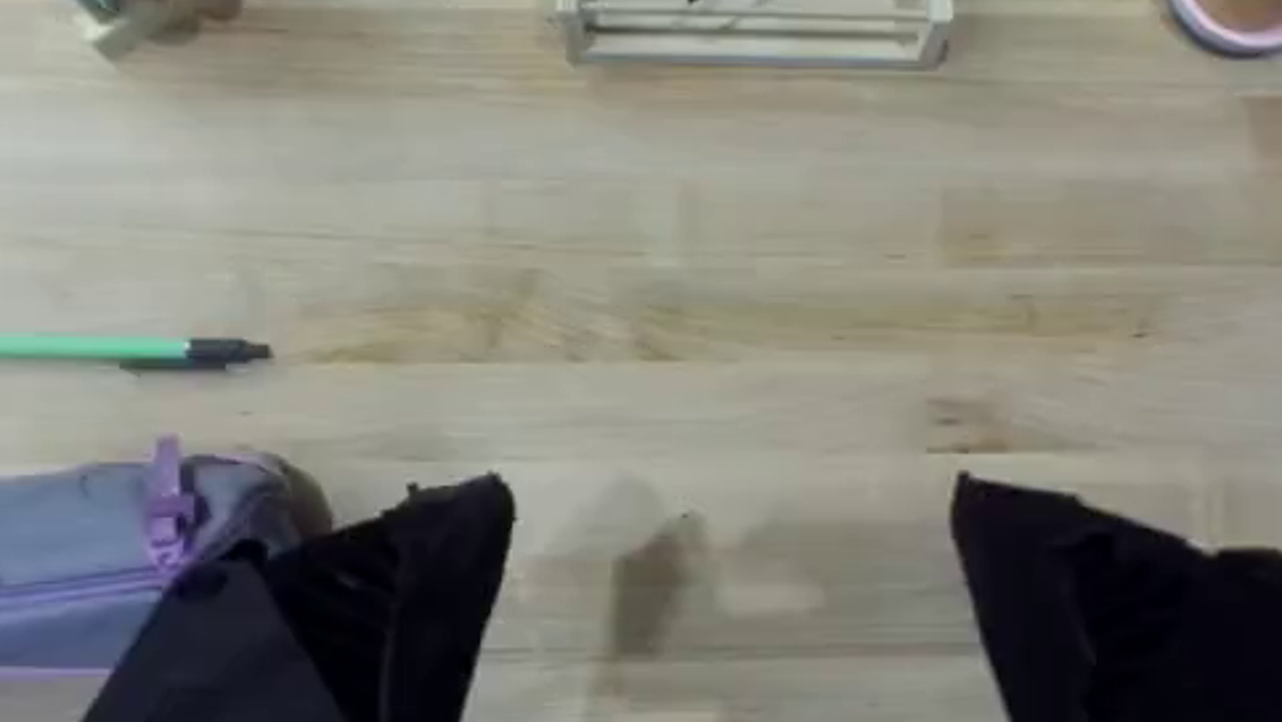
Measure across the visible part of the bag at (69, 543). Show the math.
Actual size: about 7.7 cm
Endpoints: (56, 474), (95, 669)
Size in pixels = sqrt((95 - 56)^2 + (669 - 474)^2) = 199 px
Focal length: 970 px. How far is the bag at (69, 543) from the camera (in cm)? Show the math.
Depth = focal length * actual size / size in pixels = 970 * 7.7 / 199 = 37.5 cm
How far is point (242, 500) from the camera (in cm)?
37.7
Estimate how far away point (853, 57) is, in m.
0.478
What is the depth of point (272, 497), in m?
0.391
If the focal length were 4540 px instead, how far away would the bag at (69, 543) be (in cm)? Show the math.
Depth = focal length * actual size / size in pixels = 4540 * 7.7 / 199 = 175.7 cm
